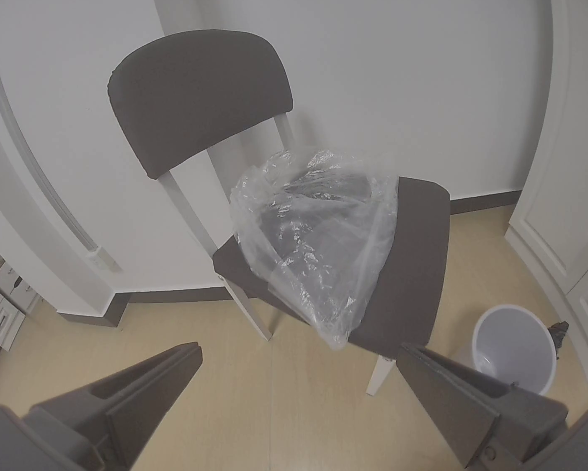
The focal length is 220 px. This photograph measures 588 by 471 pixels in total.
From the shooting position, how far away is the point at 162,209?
561 mm

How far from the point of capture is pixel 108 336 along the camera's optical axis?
2.571 feet

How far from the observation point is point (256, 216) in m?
0.314

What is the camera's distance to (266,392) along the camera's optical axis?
55.6 centimetres

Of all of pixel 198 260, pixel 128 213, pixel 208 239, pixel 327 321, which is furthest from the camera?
pixel 198 260

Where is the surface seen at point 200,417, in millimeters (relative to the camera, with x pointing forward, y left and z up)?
(514, 291, -562)

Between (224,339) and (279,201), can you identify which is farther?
(224,339)

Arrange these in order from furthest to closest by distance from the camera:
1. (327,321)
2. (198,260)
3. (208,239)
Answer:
(198,260) → (208,239) → (327,321)

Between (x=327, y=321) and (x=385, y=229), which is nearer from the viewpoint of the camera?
(x=327, y=321)

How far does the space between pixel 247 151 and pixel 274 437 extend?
901mm

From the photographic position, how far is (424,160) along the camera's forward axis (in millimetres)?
754

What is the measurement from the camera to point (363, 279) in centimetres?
24.1

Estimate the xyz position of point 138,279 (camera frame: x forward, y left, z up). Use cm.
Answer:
(79.0, 66.0, -18.4)

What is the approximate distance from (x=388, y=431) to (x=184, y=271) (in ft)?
2.693

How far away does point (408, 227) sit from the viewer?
0.334 m

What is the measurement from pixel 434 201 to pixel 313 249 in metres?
0.281

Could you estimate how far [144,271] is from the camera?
753mm

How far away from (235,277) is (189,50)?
0.383 metres

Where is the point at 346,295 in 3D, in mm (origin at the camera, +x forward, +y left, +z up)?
(226, -57, -65)

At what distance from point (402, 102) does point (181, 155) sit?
70.3 cm

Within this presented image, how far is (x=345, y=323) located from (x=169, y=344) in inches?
32.64

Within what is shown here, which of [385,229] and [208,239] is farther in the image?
[208,239]

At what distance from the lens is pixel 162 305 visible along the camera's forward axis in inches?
34.64
